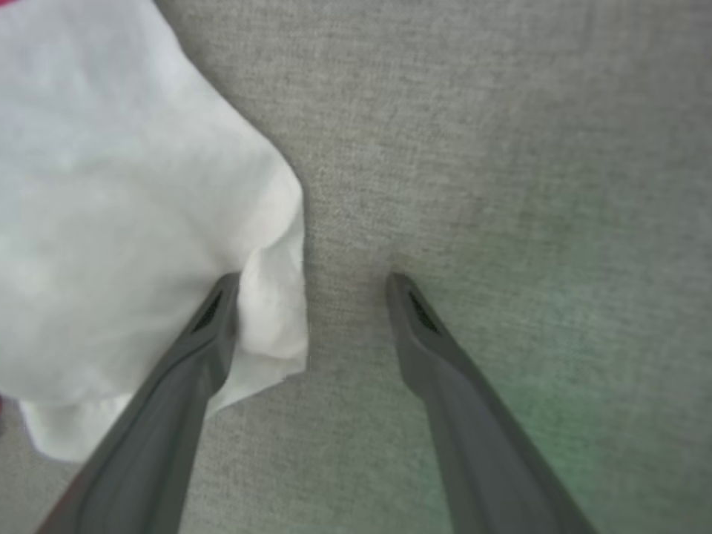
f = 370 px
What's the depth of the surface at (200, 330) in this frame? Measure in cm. 7.9 cm.
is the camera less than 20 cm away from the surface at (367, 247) Yes.
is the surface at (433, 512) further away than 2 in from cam Yes.
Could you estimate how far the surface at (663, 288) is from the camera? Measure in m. 0.088 m.
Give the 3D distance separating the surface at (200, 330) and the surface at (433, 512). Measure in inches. 3.2 in.
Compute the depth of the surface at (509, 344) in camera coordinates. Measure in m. 0.093 m.
